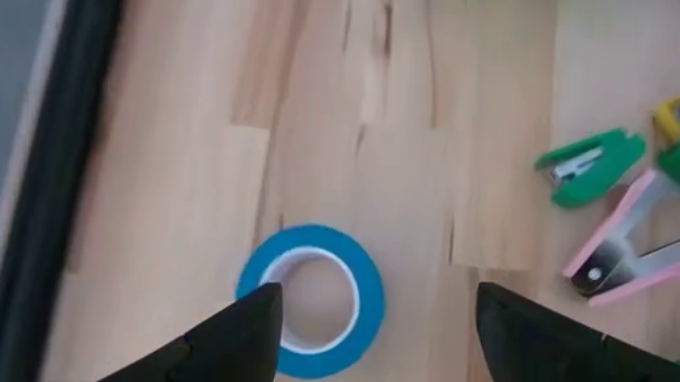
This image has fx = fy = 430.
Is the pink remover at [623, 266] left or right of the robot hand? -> Right
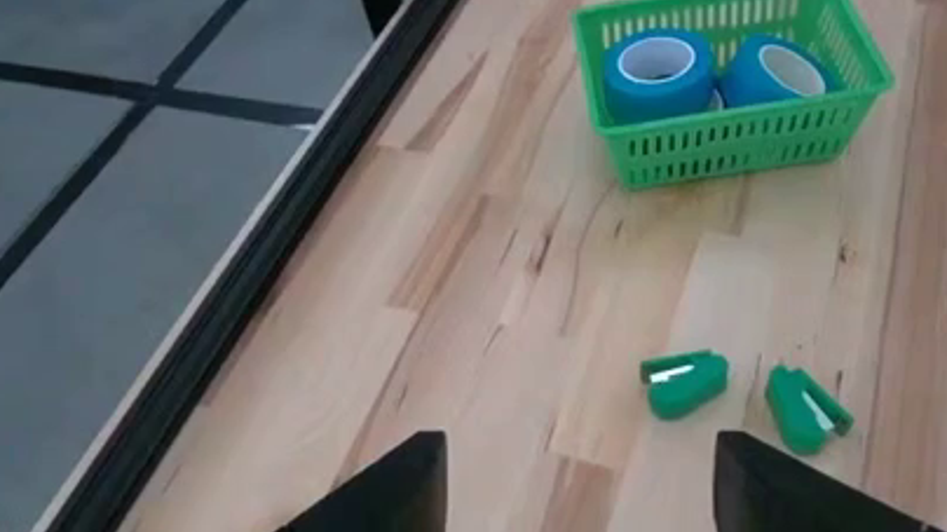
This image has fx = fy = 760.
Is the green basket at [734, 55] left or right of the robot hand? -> Right
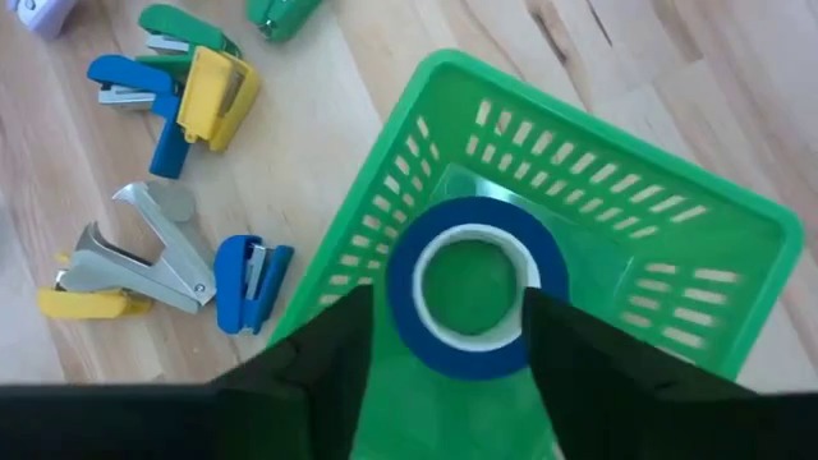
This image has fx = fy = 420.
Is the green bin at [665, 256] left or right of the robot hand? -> Right
